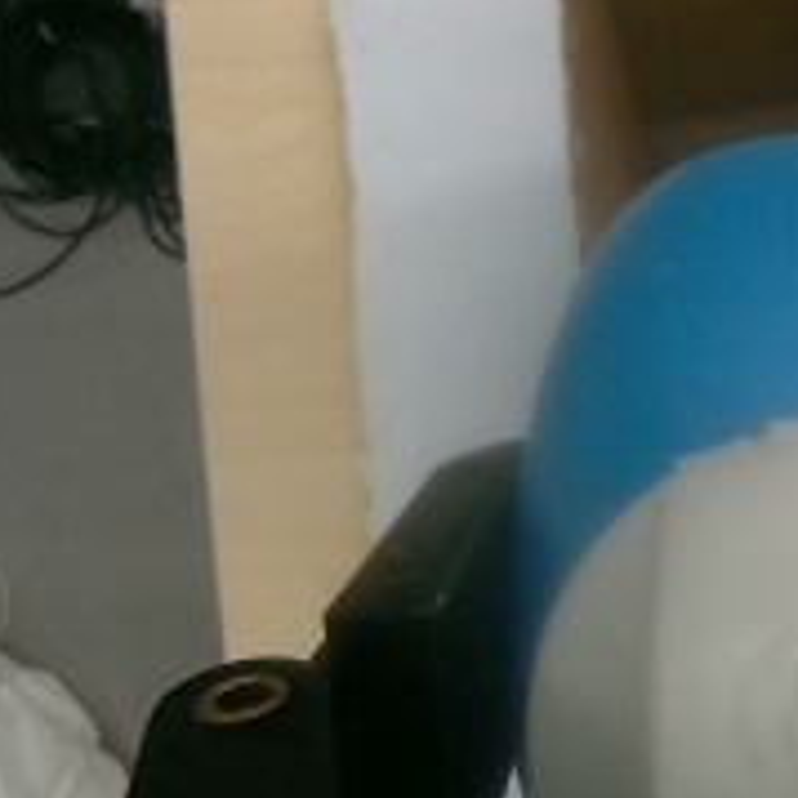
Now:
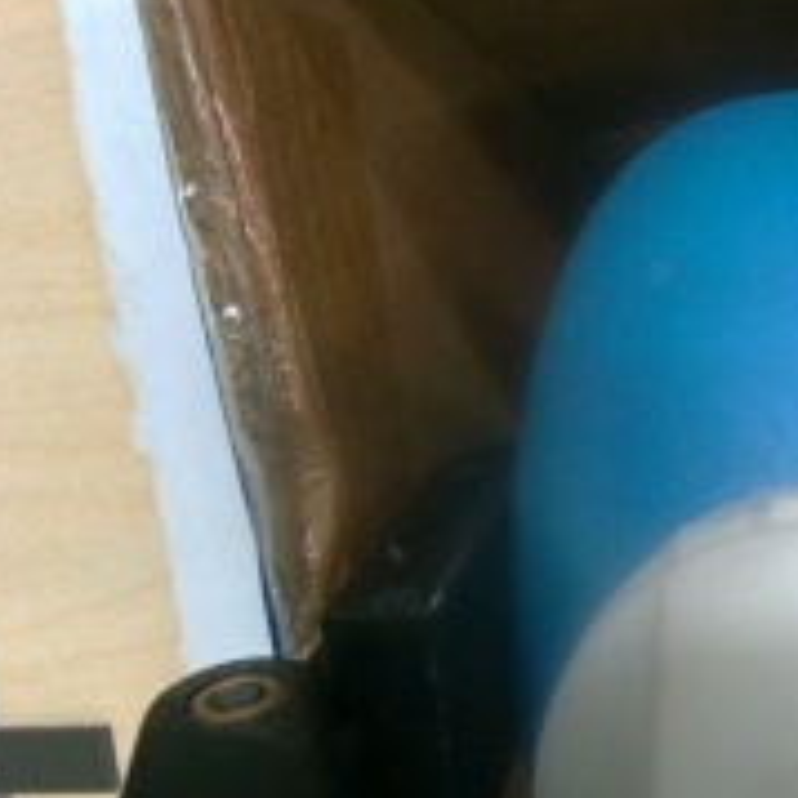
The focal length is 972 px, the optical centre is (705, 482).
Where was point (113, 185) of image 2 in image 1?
[373, 368]
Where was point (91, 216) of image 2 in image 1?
[351, 386]
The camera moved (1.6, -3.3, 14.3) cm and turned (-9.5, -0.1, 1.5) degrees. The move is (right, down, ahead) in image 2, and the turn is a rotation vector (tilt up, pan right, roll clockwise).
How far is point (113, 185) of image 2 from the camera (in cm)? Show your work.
Match in image 1: (373, 368)
Lens distortion: small
Without the rotation = (373, 368) rotated by (9.5, 0.1, -1.5) degrees = (359, 209)
Disparity in x = 359 - 113 = 246 px
Pixels from centre = 359 - 705 = -346 px
Depth = (focal length × move right - pixels from centre × move ahead) / disparity = (972 × 1.6 - (-346) × 14.3) / 246 = (1555.2 - (-4947.8)) / 246 = 6503 / 246 = 26.4 cm
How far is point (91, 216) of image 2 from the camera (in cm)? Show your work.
Match in image 1: (351, 386)
Lens distortion: small
Without the rotation = (351, 386) rotated by (9.5, 0.1, -1.5) degrees = (338, 229)
Disparity in x = 338 - 91 = 247 px
Pixels from centre = 338 - 705 = -367 px
Depth = (focal length × move right - pixels from centre × move ahead) / disparity = (972 × 1.6 - (-367) × 14.3) / 247 = (1555.2 - (-5248.1)) / 247 = 6803.3 / 247 = 27.5 cm
